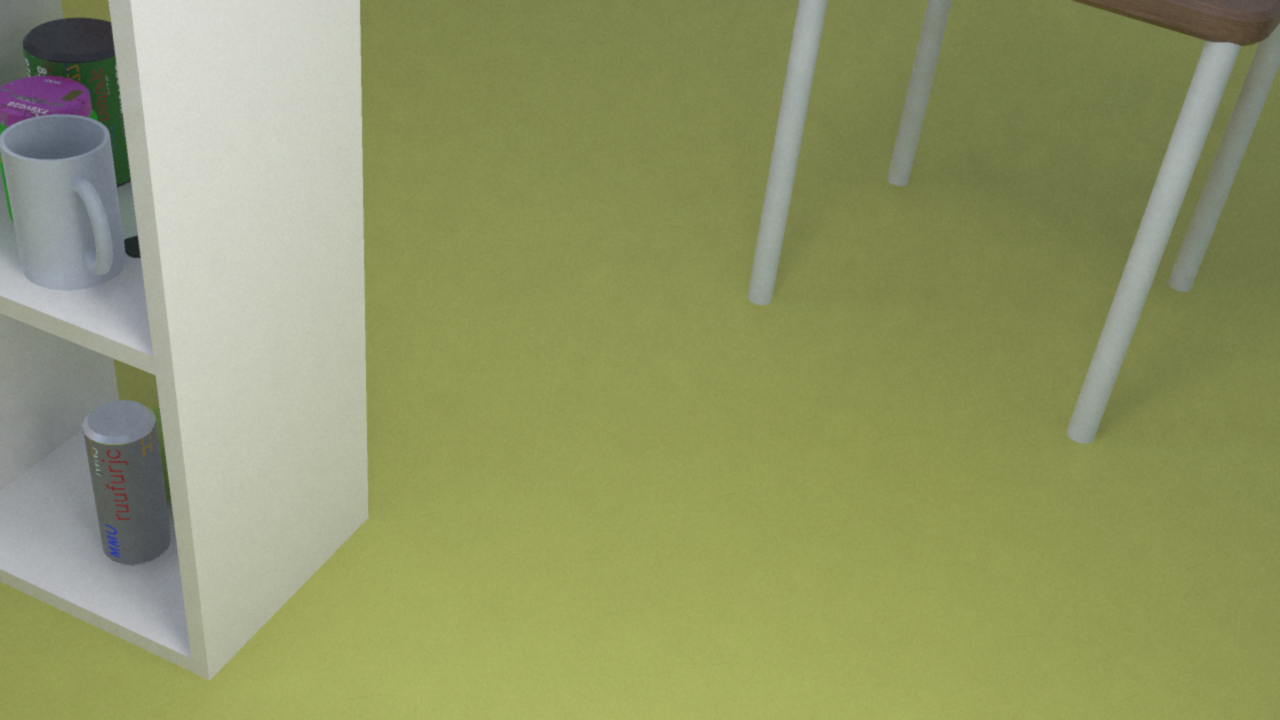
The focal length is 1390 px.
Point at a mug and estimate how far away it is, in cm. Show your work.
Position in the image: (64, 201)
Opposite edges: (51, 115), (76, 289)
Apparent size = √((76 − 51)² + (289 − 115)²) = 176 px
Real size ≈ 11.8 cm
Depth = focal length × real size / apparent size = 1390 × 11.8 / 176 = 93.2 cm
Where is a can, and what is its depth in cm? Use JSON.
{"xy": [127, 481], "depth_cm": 106.9}
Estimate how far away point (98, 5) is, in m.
2.04
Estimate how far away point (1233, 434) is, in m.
1.46
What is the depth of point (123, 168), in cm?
104.5
